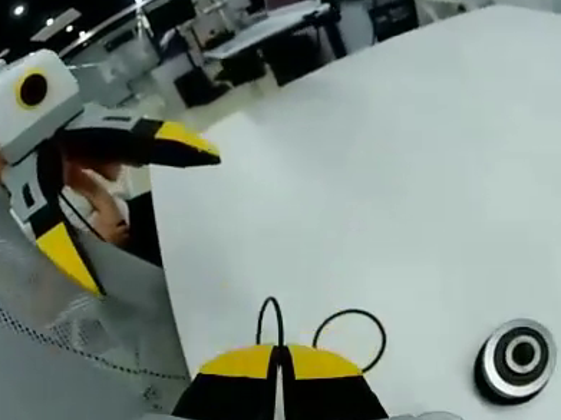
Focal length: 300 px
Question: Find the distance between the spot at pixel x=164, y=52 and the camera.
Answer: 120.8 inches.

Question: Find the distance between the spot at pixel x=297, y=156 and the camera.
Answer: 13.1 inches.

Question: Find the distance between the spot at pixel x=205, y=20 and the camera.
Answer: 137.0 inches.

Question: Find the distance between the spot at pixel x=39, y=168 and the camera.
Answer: 6.3 inches.

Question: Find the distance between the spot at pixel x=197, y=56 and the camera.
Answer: 123.7 inches.

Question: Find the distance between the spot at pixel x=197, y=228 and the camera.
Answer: 11.8 inches.

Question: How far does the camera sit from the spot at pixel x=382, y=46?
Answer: 21.8 inches.

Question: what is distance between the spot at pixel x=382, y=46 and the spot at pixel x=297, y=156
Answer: 16.2 inches.

